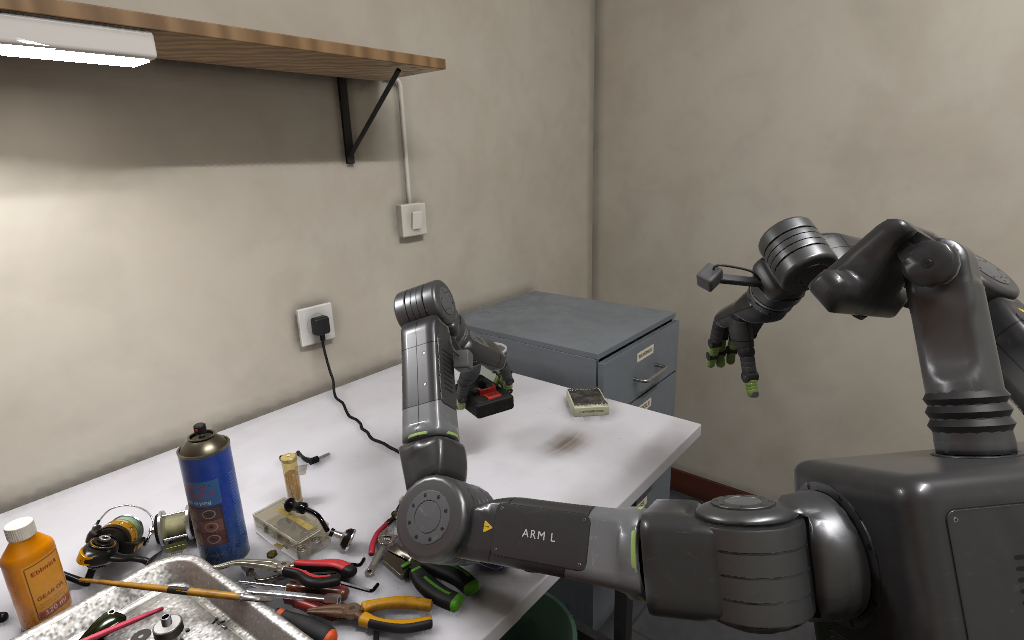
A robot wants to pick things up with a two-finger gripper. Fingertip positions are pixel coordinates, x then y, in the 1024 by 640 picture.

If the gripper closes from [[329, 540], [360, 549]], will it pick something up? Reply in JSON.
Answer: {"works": false, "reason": "blocked"}

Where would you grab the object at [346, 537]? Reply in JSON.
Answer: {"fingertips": [[335, 561], [363, 532]]}

